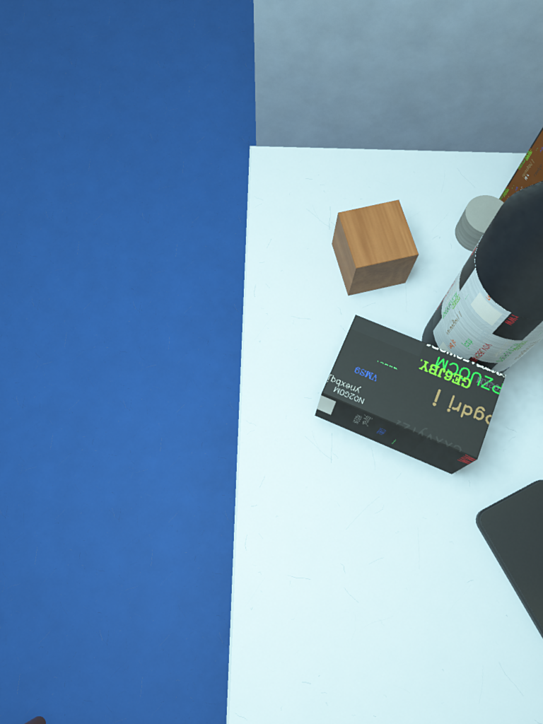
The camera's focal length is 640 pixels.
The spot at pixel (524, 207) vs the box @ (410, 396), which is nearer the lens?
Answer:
The spot at pixel (524, 207).
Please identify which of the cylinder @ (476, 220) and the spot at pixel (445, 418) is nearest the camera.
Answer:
The spot at pixel (445, 418).
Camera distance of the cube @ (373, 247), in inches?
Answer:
Approximately 20.8in.
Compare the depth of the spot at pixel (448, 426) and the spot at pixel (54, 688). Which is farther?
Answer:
The spot at pixel (54, 688).
